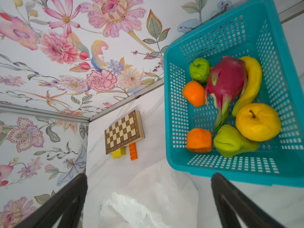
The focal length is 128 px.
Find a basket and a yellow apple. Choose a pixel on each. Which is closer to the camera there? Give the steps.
Basket: pixel (246, 177), depth ≈ 23.0 cm
Yellow apple: pixel (257, 122), depth ≈ 26.1 cm
Depths: 23.0 < 26.1
Closer: basket
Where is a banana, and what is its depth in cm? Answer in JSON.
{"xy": [252, 82], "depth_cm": 30.9}
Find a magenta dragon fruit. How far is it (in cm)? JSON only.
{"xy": [226, 79], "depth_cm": 30.6}
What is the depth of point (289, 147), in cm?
24.0
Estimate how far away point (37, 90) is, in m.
0.57
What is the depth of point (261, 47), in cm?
30.5
